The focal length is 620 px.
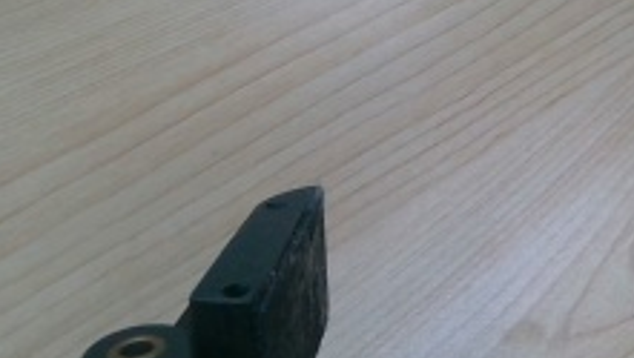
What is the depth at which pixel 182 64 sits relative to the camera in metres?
0.213

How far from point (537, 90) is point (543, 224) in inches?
1.99

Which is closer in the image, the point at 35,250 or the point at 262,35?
the point at 35,250

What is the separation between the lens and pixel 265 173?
7.33 inches

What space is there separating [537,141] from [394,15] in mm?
70

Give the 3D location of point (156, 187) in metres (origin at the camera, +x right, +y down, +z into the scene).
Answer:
(-0.044, 0.003, 0.187)

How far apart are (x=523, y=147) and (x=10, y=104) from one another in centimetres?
15.8

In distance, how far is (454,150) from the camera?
0.185 metres

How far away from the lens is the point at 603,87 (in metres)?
0.193

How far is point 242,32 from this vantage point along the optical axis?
21.9 centimetres

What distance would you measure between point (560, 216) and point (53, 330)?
0.448ft

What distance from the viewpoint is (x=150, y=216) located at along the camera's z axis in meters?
0.182

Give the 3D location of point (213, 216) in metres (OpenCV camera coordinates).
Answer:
(-0.028, 0.010, 0.180)

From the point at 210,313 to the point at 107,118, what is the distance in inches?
5.59

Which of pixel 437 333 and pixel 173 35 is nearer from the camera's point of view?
pixel 437 333

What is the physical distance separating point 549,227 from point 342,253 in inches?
2.29

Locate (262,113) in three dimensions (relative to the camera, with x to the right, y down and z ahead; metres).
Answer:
(-0.016, -0.020, 0.199)

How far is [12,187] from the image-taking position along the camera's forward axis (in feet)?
0.626

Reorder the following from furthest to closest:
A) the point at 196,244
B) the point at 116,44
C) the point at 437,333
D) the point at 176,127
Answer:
the point at 116,44 → the point at 176,127 → the point at 196,244 → the point at 437,333

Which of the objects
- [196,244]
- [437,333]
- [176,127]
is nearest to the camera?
[437,333]

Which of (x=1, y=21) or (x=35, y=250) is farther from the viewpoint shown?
(x=1, y=21)

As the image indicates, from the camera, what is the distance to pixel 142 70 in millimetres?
212

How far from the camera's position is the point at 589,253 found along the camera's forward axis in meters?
0.162
